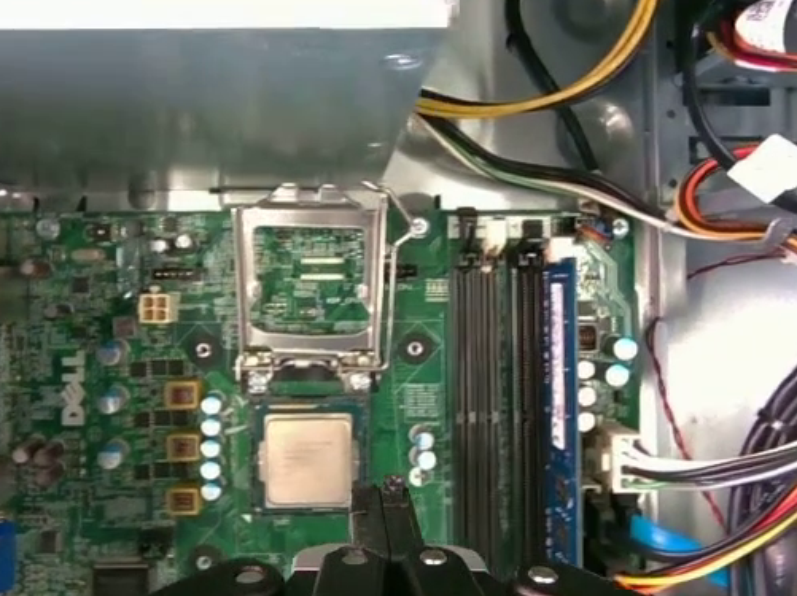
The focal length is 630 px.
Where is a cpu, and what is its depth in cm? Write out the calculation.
Position in the image: (309, 458)
Edges: (307, 412), (307, 507)
Apparent size = 507 − 412 = 95 px
Physical size ≈ 3.4 cm
Depth = focal length × physical size ÷ apparent size = 630 × 3.4 ÷ 95 = 22.5 cm
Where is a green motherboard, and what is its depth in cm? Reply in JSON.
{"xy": [77, 291], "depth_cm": 22.4}
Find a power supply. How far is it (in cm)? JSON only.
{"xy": [140, 69], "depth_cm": 10.3}
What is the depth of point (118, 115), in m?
0.132
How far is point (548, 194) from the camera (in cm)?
23.5
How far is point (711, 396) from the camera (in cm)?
24.2
